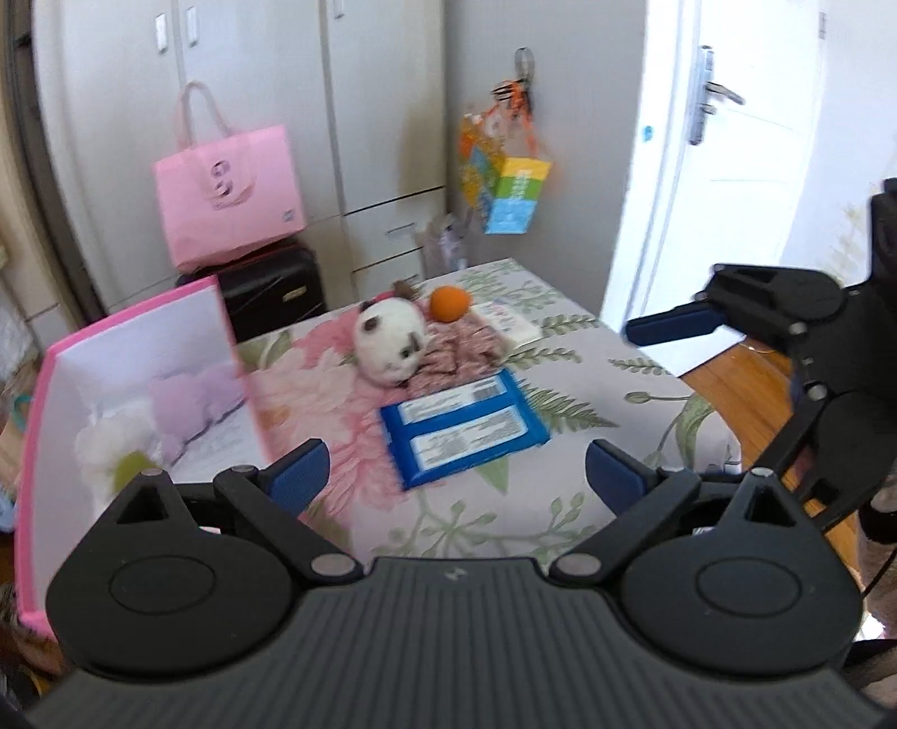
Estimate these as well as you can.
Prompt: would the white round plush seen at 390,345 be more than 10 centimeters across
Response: No

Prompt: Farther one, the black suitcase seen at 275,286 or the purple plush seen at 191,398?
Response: The black suitcase

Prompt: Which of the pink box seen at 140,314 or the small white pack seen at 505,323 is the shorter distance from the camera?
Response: The pink box

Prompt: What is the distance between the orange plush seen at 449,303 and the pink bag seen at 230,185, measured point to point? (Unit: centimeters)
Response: 63.3 centimeters

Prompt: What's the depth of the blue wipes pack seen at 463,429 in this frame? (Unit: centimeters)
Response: 33.9 centimeters

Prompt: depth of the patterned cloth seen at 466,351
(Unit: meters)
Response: 0.388 meters

